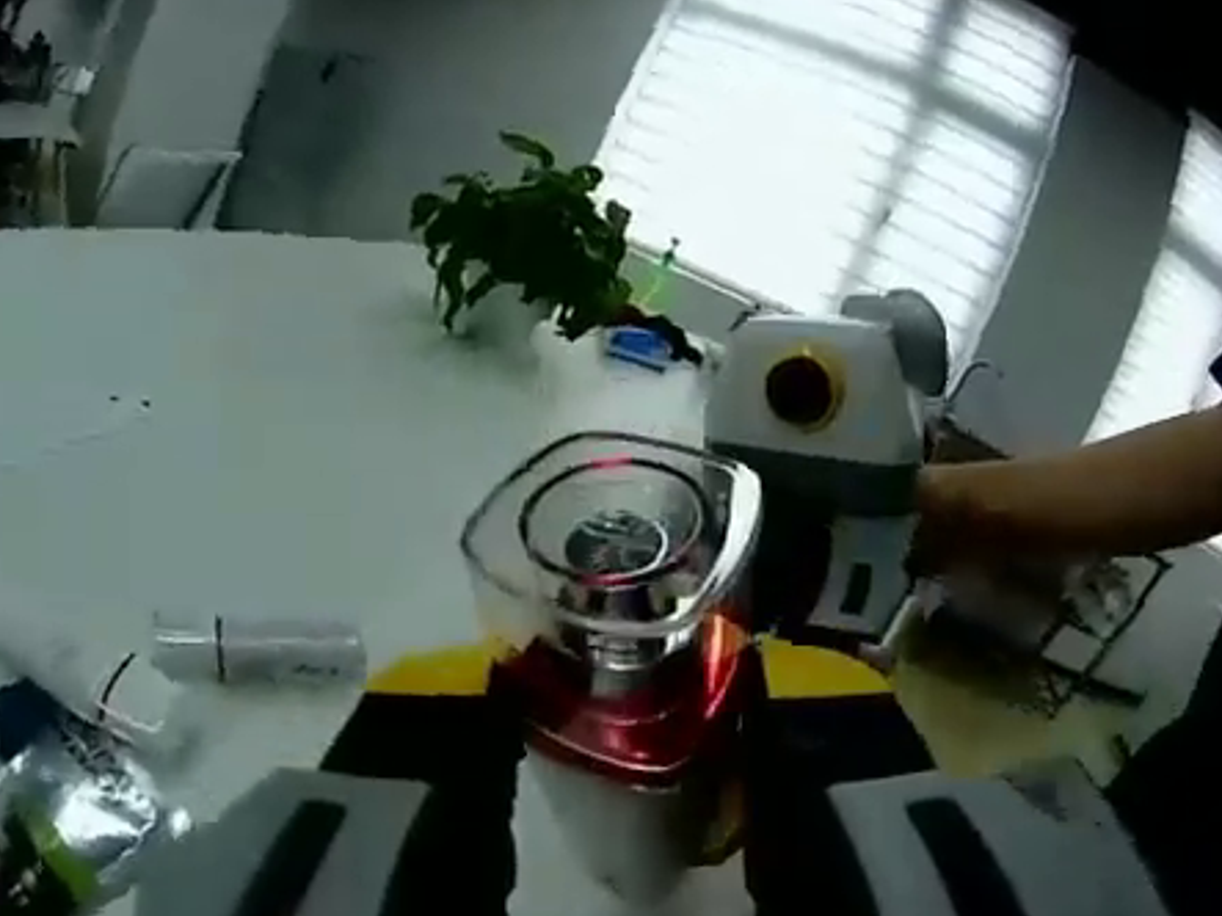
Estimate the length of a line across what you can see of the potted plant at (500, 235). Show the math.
Physical span ≈ 34.8 cm
Endpoints: (420, 235), (624, 235)
Span in pixels = 624 − 420 = 204 px
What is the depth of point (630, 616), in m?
0.076
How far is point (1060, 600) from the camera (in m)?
1.872
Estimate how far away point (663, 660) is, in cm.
7.7
